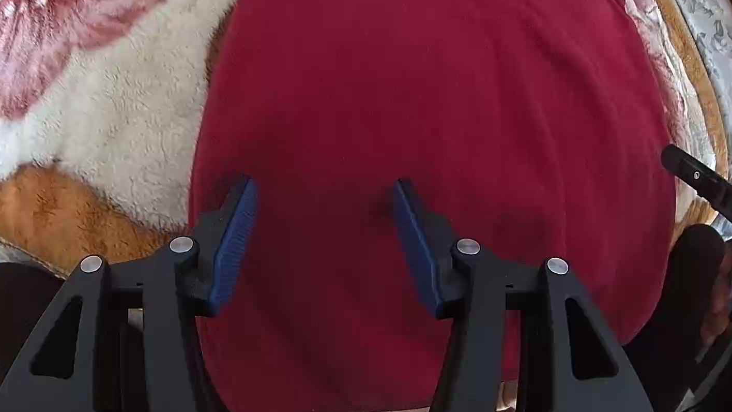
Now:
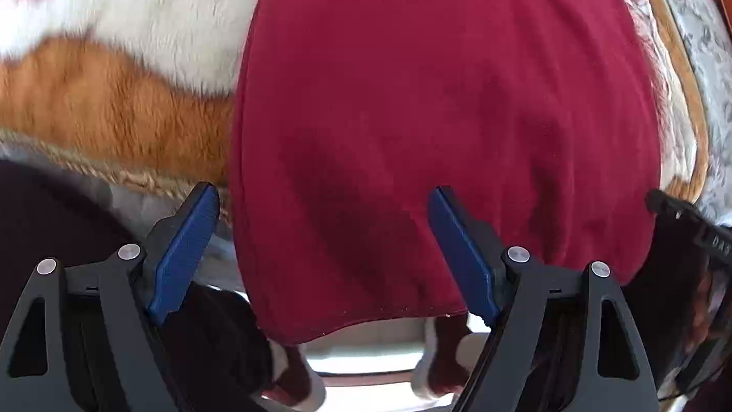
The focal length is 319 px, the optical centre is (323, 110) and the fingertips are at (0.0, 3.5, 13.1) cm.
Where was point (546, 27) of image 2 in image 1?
[538, 88]
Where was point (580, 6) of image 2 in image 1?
[579, 42]
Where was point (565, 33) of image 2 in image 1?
[563, 86]
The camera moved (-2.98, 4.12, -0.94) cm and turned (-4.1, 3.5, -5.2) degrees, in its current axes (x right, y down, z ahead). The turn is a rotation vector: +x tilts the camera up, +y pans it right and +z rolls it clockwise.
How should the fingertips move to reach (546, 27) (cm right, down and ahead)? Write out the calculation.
Match in image 1: (538, 88)
Lens distortion: too large to triangulate
Depth ~ 15.8 cm
Right of the camera ~ 13.8 cm
Down from the camera ~ -5.2 cm
Offset = (right, down, depth) - fingertips = (13.8, -5.2, 15.8) - (0.0, 3.5, 13.1) = (13.8, -8.7, 2.7) cm
Would the fingertips close on that exact spot? no
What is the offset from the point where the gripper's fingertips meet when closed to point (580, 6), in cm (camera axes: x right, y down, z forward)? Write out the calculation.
Match in image 1: (579, 42)
Lens distortion: too large to triangulate
Depth ~ 18.2 cm
Right of the camera ~ 20.4 cm
Down from the camera ~ -8.3 cm
Offset = (right, down, depth) - fingertips = (20.4, -8.3, 18.2) - (0.0, 3.5, 13.1) = (20.4, -11.8, 5.1) cm
Would the fingertips close on that exact spot? no
